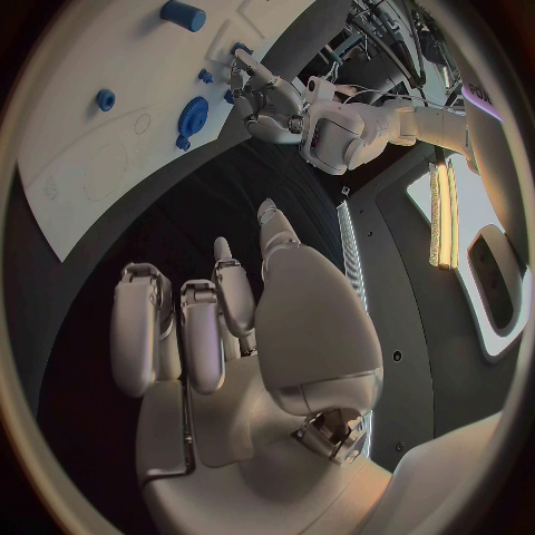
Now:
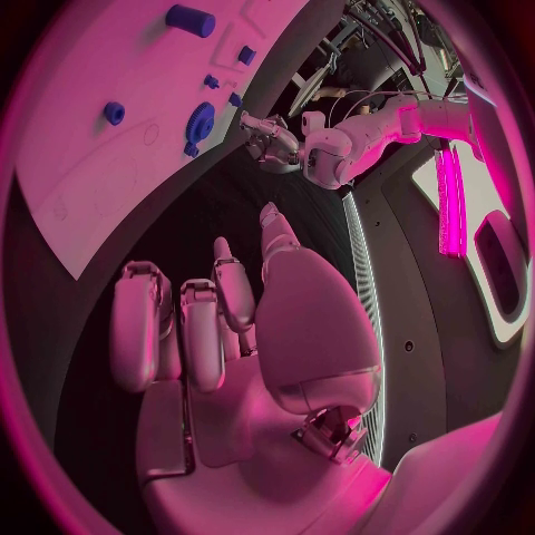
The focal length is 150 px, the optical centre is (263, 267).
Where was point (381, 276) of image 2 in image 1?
[372, 286]
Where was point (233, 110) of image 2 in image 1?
[228, 108]
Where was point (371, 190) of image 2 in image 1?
[366, 200]
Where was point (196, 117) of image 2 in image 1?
[189, 111]
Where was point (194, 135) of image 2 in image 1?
[186, 128]
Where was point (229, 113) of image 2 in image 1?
[223, 110]
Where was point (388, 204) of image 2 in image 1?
[382, 215]
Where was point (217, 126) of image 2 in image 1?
[211, 122]
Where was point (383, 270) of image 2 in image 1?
[374, 279]
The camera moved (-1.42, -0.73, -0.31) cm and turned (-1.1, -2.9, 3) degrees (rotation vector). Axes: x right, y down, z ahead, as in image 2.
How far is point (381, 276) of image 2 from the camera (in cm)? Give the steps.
In image 1: (372, 286)
Lens distortion: too large to triangulate
Estimated depth ≈ 140.0 cm
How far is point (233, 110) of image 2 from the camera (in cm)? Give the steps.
In image 1: (228, 108)
Lens distortion: too large to triangulate
Estimated depth ≈ 27.0 cm
